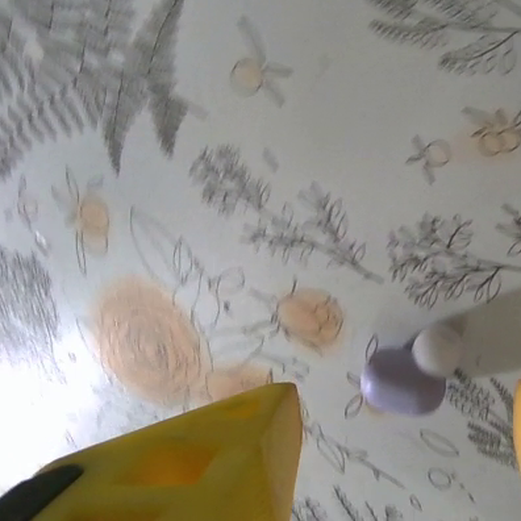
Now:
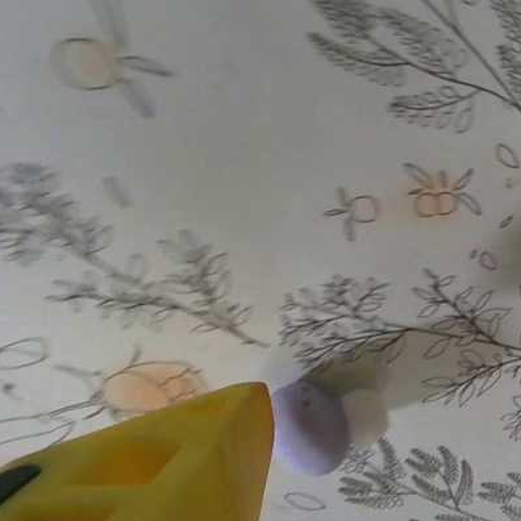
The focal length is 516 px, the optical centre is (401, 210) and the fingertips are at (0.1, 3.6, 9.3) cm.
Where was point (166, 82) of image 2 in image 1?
[289, 78]
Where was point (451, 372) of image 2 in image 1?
out of view
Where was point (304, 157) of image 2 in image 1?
[383, 116]
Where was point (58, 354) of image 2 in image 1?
[250, 281]
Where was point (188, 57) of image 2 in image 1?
[299, 59]
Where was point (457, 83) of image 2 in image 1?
[493, 31]
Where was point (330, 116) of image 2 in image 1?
[397, 80]
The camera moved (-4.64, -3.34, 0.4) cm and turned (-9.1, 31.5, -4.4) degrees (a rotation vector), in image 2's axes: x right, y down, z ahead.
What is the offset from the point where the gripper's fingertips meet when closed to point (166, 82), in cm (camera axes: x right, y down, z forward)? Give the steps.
In image 1: (289, 78)
Lens distortion: small
With the camera's turn undone = (289, 78) rotated by (9.1, -31.5, 4.4) degrees = (-97, -109)
Shift in x = -97 − 166 = -263 px
Pixels from centre = -97 − 401 = -498 px
Depth = (focal length × move right − pixels from centre × move ahead) ÷ shift = (516 × (-4.64) − (-498) × 0.4) ÷ (-263) = (-2394.24 − (-199.2)) ÷ (-263) = -2195.04 ÷ (-263) = 8.3 cm
Right of the camera = (x − centre x) × depth ÷ focal length = (166 − 401) × 8.3 ÷ 516 = -3.8 cm
Down from the camera = (y − centre y) × depth ÷ focal length = (82 − 210) × 8.3 ÷ 516 = -2.1 cm
From the fingertips = (right, down, depth) − fingertips = (-3.8, -2.1, 8.3) − (0.1, 3.6, 9.3) = (-3.9, -5.7, -1.0) cm
Between the fingers? no
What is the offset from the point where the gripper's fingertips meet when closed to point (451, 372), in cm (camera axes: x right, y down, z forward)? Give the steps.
In image 1: out of view, so can't triangulate
Depth by eye ≈ 12.3 cm
Right of the camera = (x − centre x) × depth ÷ focal length = (451 − 401) × 12.3 ÷ 516 = 1.2 cm
Down from the camera = (y − centre y) × depth ÷ focal length = (372 − 210) × 12.3 ÷ 516 = 3.9 cm
From the fingertips = (right, down, depth) − fingertips = (1.2, 3.9, 12.3) − (0.1, 3.6, 9.3) = (1.1, 0.3, 3.0) cm
Between the fingers? no
